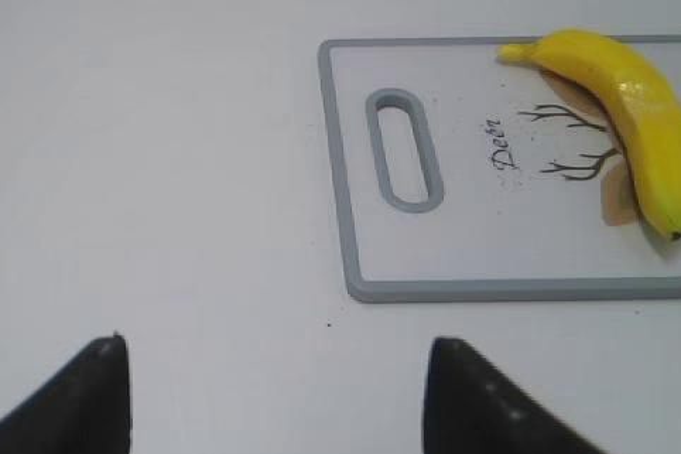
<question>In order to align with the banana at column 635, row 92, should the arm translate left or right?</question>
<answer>Right</answer>
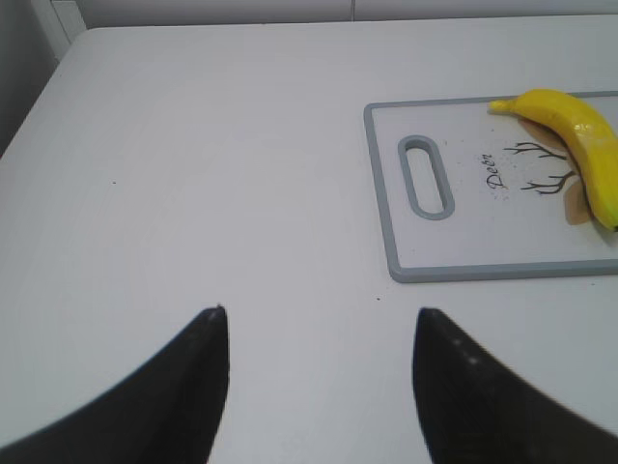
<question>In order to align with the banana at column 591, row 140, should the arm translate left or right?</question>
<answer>Right</answer>
